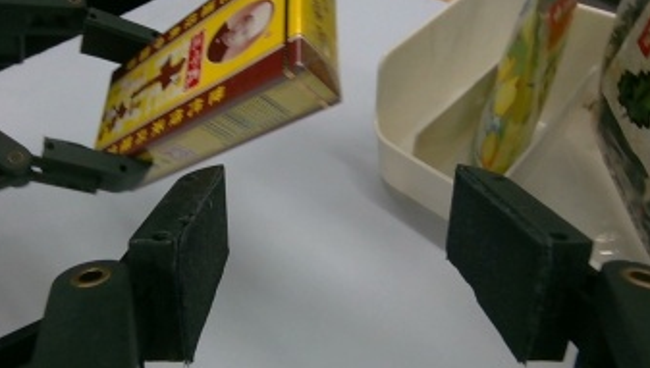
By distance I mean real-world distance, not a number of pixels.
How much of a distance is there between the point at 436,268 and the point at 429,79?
13.2 cm

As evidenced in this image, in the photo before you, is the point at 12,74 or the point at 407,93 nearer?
the point at 407,93

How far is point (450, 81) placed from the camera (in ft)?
1.070

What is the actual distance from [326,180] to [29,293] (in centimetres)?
20.6

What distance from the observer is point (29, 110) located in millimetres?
369

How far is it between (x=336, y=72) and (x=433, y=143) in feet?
0.489

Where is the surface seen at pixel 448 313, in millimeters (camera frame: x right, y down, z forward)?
(69, 72, 241)

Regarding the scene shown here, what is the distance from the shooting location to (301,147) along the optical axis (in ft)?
1.069

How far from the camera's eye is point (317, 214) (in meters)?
0.285

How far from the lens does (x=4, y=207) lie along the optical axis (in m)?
0.299

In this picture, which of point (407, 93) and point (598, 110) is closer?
point (598, 110)

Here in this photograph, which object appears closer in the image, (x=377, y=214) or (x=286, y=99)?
(x=286, y=99)

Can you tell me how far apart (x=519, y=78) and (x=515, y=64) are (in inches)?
0.52

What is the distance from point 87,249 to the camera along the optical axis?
274 millimetres

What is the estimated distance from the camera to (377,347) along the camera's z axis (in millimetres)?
230

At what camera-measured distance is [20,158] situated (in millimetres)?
146

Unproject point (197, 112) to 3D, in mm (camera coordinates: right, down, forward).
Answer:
(-44, -25, 143)
